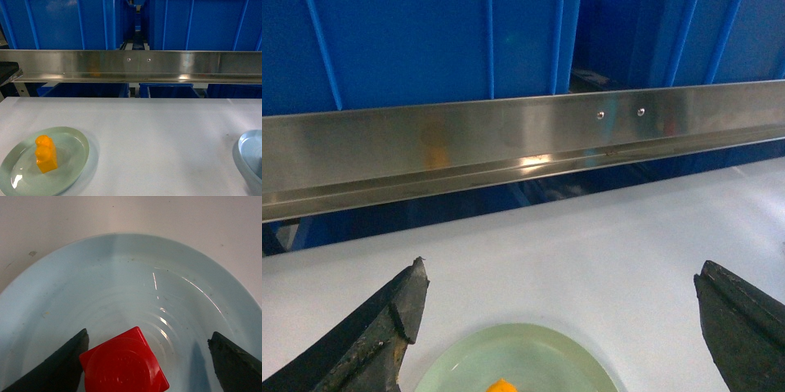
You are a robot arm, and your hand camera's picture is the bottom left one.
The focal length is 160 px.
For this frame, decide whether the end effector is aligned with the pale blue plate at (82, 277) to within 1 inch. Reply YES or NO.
NO
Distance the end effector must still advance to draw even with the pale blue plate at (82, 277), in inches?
1.6
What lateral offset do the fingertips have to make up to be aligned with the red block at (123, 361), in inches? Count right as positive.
-0.5
